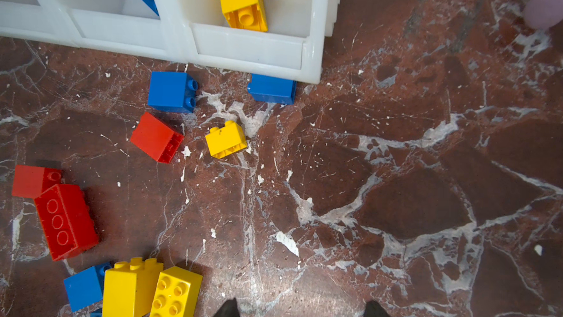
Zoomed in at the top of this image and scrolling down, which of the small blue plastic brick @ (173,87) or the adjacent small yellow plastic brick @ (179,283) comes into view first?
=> the small blue plastic brick
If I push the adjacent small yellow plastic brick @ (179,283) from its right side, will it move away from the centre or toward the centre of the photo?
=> away from the centre
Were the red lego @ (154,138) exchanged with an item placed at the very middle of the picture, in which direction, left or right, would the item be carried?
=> left
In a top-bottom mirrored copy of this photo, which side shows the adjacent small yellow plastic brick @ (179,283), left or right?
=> left
